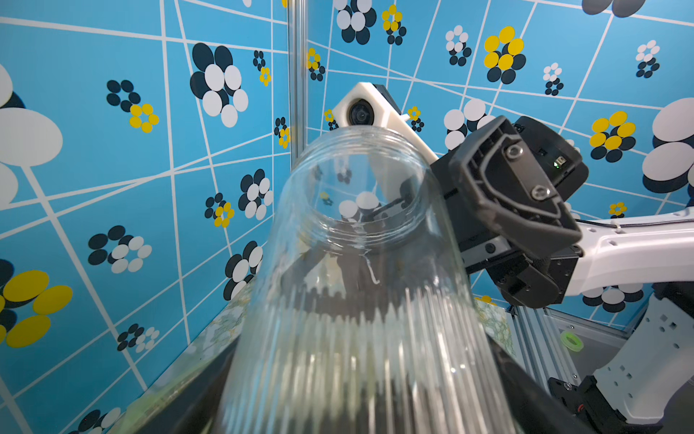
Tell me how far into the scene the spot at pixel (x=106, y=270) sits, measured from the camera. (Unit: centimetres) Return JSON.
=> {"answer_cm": 34.2}
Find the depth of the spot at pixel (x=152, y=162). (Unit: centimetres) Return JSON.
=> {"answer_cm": 36.8}
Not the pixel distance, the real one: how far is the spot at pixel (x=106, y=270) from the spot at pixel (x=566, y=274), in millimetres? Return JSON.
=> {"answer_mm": 556}
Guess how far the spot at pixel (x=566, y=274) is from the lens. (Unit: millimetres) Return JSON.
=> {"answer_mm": 214}
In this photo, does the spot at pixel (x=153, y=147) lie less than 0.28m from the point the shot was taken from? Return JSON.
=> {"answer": false}
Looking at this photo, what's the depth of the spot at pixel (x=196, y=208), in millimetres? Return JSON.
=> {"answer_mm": 461}
